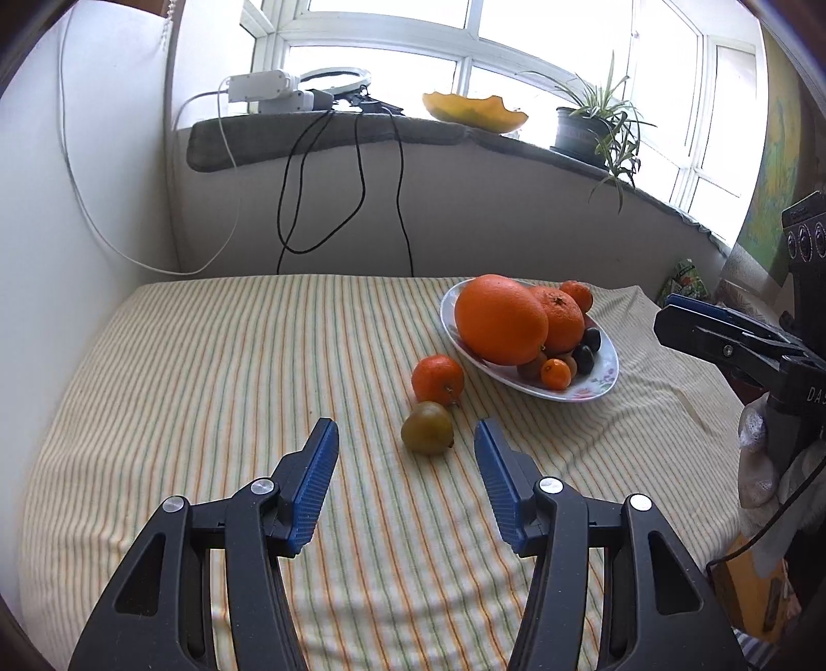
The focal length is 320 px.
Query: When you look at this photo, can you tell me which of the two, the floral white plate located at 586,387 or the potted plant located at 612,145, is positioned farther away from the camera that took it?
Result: My answer is the potted plant.
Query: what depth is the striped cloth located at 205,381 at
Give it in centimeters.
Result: It's 21 centimeters away.
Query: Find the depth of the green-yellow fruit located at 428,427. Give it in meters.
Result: The camera is 0.19 meters from the green-yellow fruit located at 428,427.
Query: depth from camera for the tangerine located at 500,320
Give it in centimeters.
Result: Approximately 21 centimeters.
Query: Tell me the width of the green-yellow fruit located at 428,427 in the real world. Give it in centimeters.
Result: I'd put it at 3 centimeters.
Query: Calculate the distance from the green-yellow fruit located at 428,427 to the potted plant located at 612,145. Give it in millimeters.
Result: ~547 millimeters
